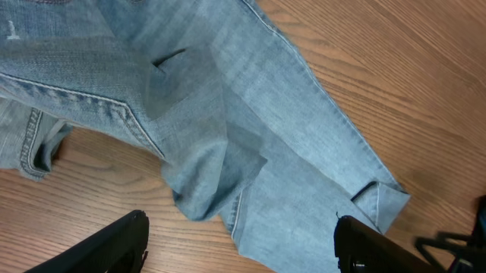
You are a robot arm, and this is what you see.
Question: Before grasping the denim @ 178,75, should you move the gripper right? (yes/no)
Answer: No

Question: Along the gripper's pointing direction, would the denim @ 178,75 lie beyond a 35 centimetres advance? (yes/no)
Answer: No

